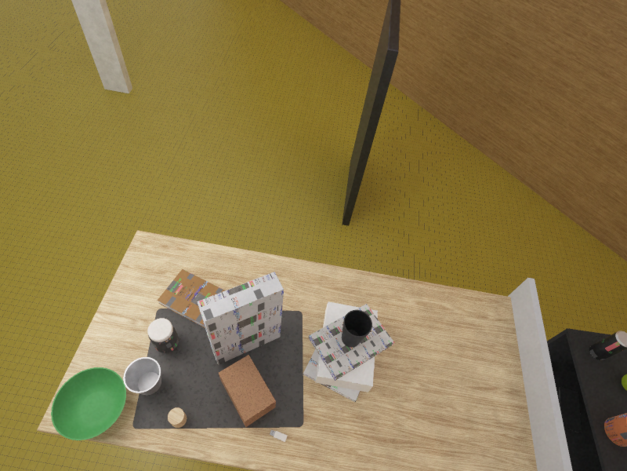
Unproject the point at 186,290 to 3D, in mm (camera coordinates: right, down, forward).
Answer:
(-382, 166, 1211)

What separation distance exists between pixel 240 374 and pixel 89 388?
392mm

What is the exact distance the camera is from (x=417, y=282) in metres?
1.333

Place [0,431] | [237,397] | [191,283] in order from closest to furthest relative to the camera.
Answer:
1. [237,397]
2. [191,283]
3. [0,431]

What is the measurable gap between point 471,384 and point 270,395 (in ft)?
1.894

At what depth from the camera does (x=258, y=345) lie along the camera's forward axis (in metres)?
1.149

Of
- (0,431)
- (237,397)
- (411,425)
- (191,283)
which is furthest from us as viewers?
(0,431)

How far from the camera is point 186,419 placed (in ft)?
3.365

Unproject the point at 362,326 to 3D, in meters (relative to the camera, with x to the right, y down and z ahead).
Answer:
(0.130, 0.241, 1.074)

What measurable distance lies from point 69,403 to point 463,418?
1.028m

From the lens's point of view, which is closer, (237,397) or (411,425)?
(237,397)

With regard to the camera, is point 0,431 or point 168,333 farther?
point 0,431

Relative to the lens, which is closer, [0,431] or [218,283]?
[218,283]

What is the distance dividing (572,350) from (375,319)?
0.747 m

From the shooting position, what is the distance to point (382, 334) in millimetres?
1120

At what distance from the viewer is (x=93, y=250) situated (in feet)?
7.601

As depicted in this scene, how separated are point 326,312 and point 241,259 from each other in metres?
0.346

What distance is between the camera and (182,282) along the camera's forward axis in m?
1.226

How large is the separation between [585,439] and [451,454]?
760 mm

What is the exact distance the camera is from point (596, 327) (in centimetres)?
234.9

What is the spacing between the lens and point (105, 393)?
104.5cm

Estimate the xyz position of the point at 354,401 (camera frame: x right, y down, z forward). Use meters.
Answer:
(0.112, 0.450, 1.097)

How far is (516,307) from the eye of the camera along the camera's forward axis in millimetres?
1292
